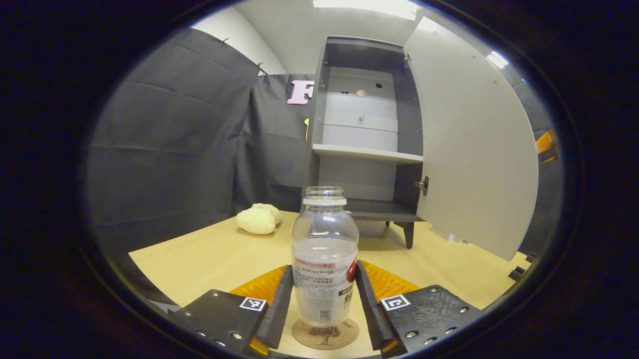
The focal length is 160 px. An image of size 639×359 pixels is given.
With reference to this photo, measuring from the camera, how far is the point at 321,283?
10.0 centimetres

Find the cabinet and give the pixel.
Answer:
(364, 139)

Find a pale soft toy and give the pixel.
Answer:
(257, 219)

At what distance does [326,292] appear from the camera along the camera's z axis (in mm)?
99
